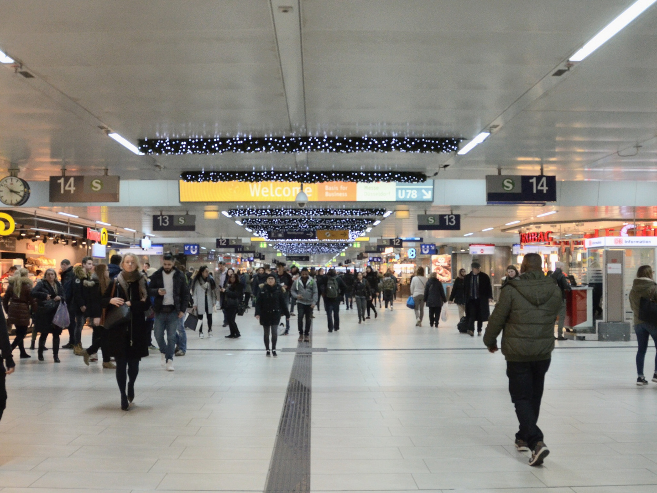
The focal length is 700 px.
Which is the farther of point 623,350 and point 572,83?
point 623,350

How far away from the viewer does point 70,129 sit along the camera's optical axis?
9969 mm

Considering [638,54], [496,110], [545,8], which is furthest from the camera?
[496,110]

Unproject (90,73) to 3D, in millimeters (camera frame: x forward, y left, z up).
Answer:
(7271, 2512, 1828)

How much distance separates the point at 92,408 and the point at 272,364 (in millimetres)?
3852

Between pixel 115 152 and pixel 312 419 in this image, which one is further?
pixel 115 152

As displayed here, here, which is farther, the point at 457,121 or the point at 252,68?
the point at 457,121

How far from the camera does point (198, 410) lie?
697cm

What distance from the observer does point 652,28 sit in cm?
604

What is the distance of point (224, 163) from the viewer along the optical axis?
12898 mm

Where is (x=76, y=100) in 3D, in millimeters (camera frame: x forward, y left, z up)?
(8361, 3057, 1771)

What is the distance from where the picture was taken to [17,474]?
477cm

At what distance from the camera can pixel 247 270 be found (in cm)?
5847

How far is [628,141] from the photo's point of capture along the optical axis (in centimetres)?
1114

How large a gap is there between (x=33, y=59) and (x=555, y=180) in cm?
982

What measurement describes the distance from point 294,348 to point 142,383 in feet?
15.2

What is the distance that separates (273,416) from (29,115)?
5352 millimetres

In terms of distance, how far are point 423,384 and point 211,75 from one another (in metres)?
4.53

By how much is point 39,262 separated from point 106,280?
2183cm

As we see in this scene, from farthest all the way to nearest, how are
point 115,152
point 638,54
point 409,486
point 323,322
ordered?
point 323,322 > point 115,152 > point 638,54 > point 409,486

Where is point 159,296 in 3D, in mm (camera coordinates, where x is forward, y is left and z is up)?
(9886, 2412, -715)

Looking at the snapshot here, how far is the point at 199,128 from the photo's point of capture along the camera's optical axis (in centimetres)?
984

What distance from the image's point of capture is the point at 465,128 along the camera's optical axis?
10040mm
